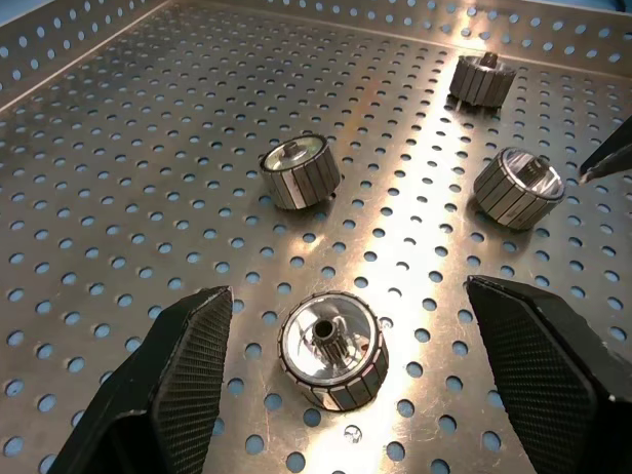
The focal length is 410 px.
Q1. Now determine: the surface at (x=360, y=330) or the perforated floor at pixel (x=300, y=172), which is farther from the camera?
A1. the perforated floor at pixel (x=300, y=172)

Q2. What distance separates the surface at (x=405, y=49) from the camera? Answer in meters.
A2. 0.315 meters

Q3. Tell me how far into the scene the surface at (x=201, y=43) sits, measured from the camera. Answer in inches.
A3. 12.5 inches

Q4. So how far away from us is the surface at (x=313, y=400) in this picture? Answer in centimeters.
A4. 14.2 centimeters

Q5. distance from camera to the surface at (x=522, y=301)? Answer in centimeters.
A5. 8.3 centimeters

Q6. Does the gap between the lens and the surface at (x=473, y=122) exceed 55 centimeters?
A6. nope

